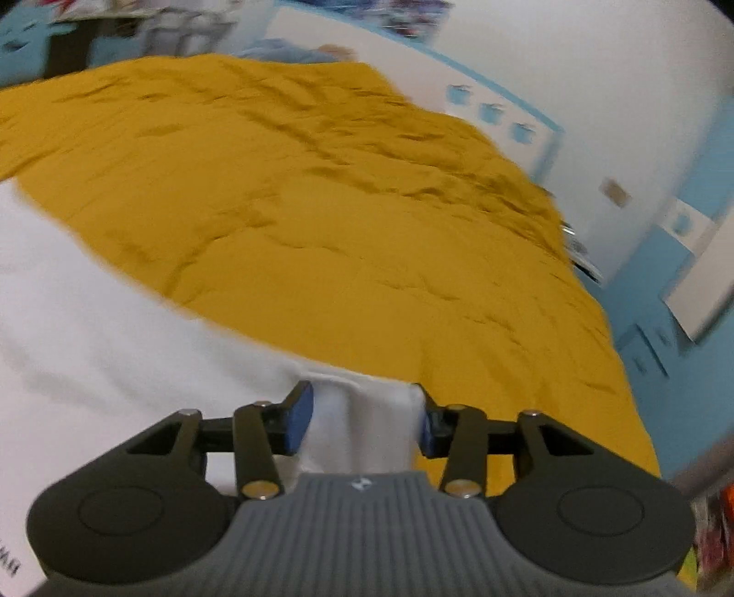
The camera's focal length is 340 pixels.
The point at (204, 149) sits 0.417 m from the camera.
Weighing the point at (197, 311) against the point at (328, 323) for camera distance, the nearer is the point at (197, 311).
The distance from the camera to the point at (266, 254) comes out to 0.295 m.
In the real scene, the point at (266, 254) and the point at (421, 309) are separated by 0.155 m, point to point.
